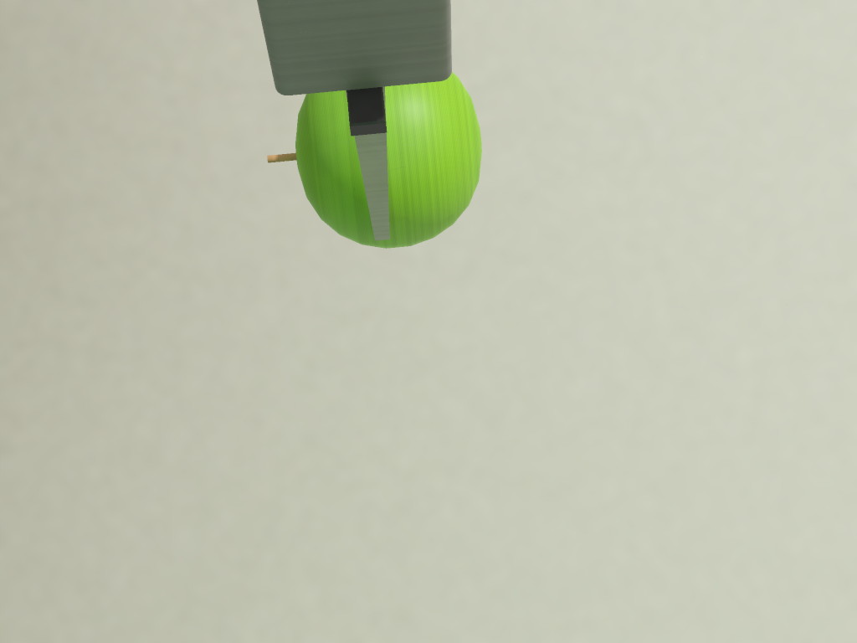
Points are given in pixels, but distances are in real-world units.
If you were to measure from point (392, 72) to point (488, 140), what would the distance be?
114.2 centimetres

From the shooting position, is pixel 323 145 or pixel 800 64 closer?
pixel 323 145

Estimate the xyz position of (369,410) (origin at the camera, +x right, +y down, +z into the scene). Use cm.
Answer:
(-5.3, 7.9, 144.3)

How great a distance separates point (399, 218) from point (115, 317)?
985 mm

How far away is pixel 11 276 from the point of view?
149.6 centimetres

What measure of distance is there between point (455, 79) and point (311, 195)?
0.204 ft

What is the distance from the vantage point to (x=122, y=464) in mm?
1427

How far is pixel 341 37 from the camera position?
39.2 centimetres

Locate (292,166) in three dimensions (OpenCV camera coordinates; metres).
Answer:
(-0.129, -0.147, 1.536)

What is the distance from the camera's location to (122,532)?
1403 millimetres

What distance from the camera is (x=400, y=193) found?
1.733ft

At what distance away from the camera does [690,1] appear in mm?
1601

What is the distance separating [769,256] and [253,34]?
0.544 meters

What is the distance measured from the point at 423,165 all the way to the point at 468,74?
1.063 m

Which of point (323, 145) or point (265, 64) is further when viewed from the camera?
point (265, 64)

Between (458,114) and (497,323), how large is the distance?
943 millimetres

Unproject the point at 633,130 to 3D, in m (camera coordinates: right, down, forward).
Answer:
(0.196, -0.183, 1.547)

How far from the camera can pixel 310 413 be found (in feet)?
4.733

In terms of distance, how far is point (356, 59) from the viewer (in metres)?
0.402

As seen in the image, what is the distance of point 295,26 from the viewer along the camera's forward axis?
38.6cm

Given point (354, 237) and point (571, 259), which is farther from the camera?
point (571, 259)
